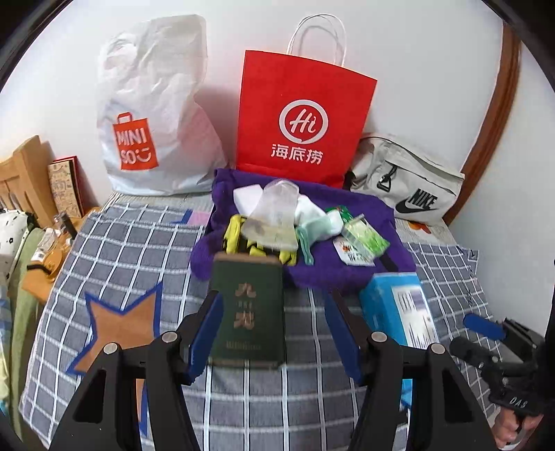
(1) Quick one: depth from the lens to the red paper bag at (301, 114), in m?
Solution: ~0.314 m
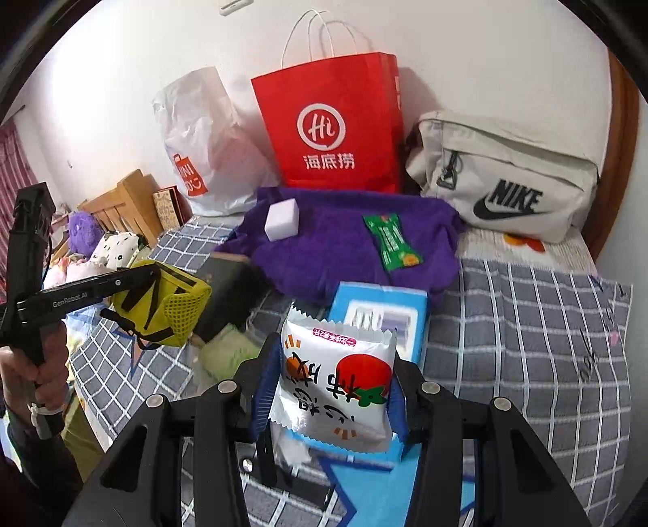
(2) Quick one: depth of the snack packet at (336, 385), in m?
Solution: ~0.091 m
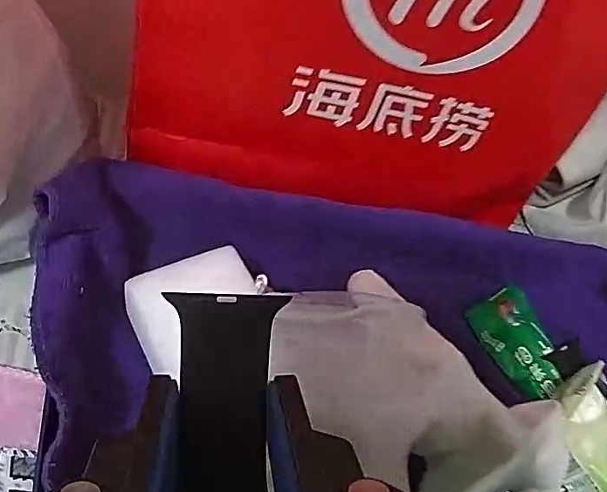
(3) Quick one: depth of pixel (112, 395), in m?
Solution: ~0.183 m
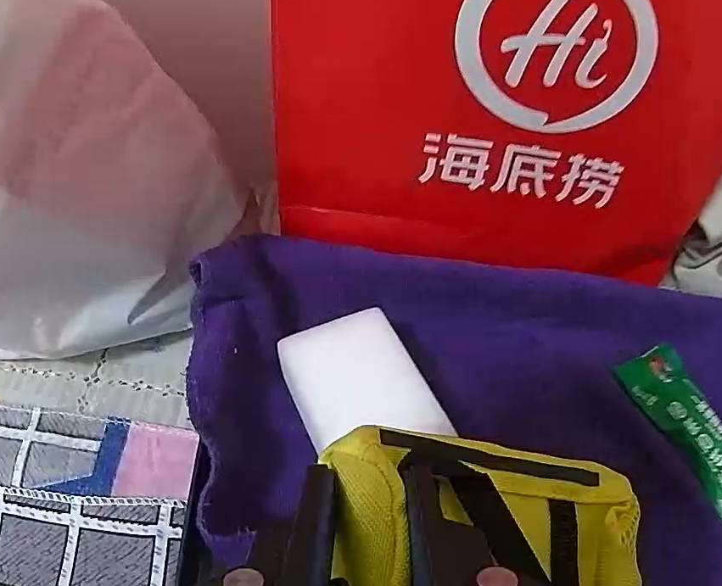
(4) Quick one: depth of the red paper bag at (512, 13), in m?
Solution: ~0.173 m
